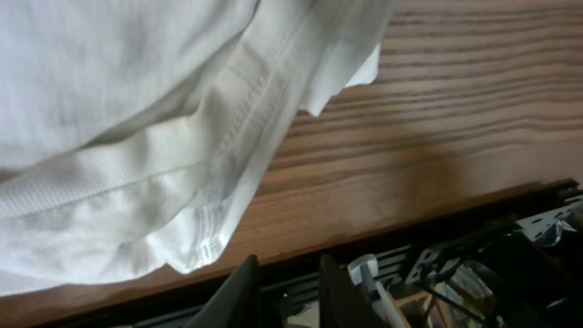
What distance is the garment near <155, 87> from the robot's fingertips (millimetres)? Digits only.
84
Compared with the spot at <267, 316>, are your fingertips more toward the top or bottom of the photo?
top
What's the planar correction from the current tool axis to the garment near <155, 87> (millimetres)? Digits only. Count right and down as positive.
-52, -49
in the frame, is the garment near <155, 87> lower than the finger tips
no
